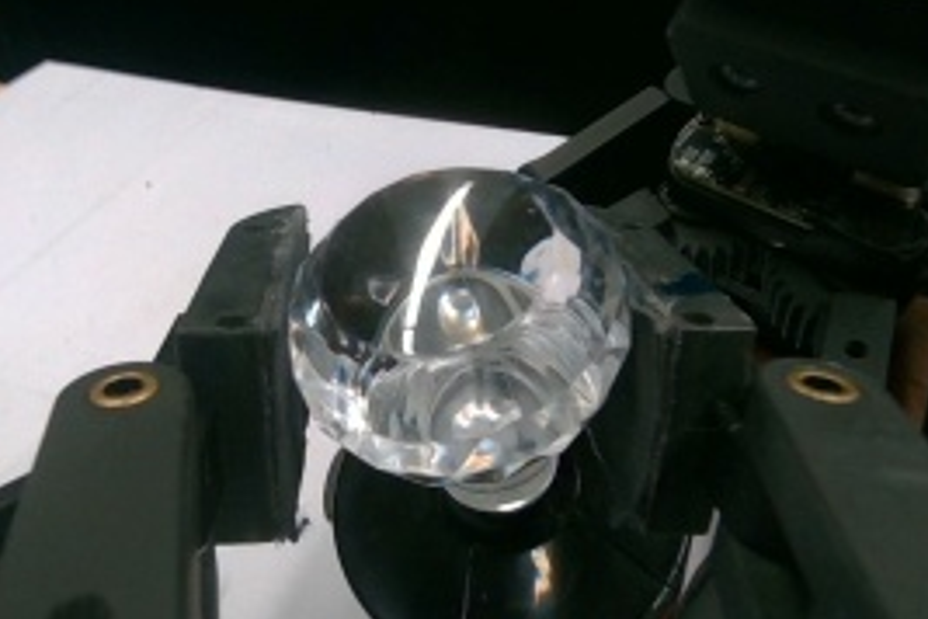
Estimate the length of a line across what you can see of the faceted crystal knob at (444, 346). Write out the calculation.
Real size ≈ 4.2 cm
Edge pixels: (384, 467), (527, 181)
Size in pixels = √((527 − 384)² + (467 − 181)²) = 320 px
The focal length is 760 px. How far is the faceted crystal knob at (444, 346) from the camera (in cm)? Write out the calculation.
Distance from the camera = focal length × real size / size in pixels = 760 × 4.2 / 320 = 10.0 cm
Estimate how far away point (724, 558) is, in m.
0.08
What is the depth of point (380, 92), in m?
0.82
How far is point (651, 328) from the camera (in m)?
0.09
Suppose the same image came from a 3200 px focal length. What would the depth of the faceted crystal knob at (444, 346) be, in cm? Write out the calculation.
Distance from the camera = focal length × real size / size in pixels = 3200 × 4.2 / 320 = 42.0 cm
